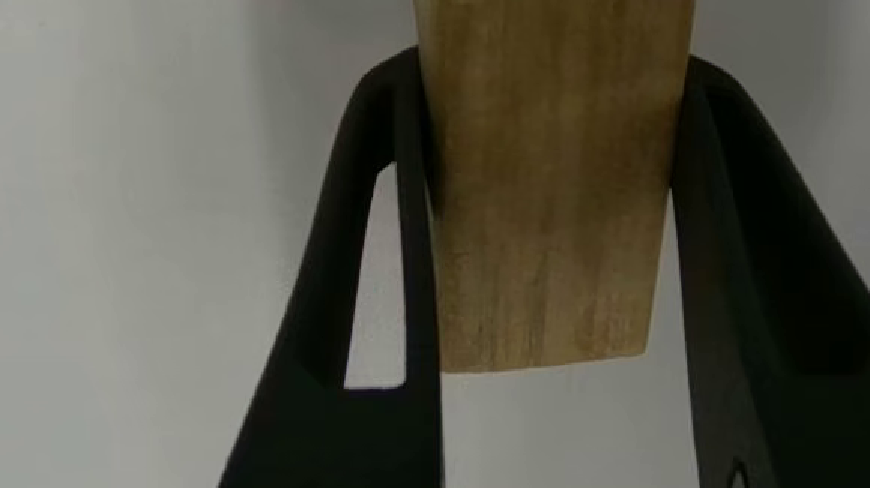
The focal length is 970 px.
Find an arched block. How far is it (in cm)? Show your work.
Location: (552, 113)
Opposite edges: (431, 117), (680, 106)
Apparent span = √((680 - 431)² + (117 - 106)²) = 249 px
Real span ≈ 2.7 cm
Distance from the camera = focal length × real span / apparent span = 970 × 2.7 / 249 = 10.5 cm
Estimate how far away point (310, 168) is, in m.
0.148
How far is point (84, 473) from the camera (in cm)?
17.7
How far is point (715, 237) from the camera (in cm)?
9.0
